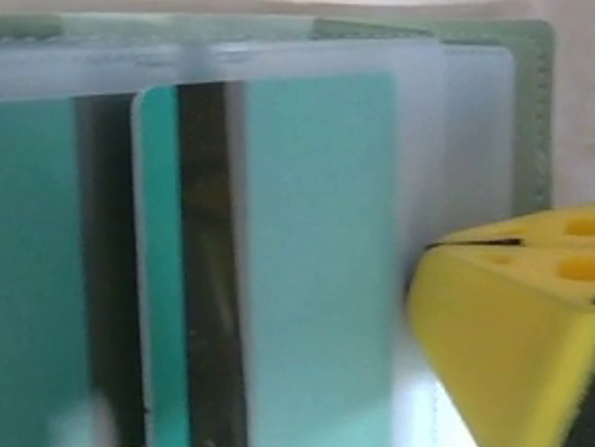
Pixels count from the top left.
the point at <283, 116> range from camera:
117 millimeters
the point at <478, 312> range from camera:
128 millimeters
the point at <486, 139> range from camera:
153 millimeters
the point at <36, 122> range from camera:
93 millimeters
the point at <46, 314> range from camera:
98 millimeters
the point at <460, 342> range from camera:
133 millimeters
